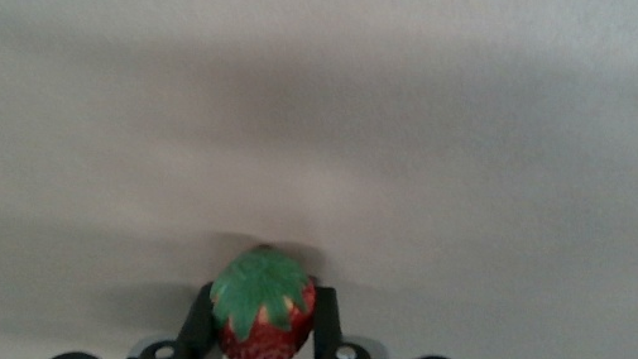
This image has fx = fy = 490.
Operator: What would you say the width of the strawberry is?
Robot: 0.030 metres
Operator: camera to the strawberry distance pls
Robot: 0.136 metres
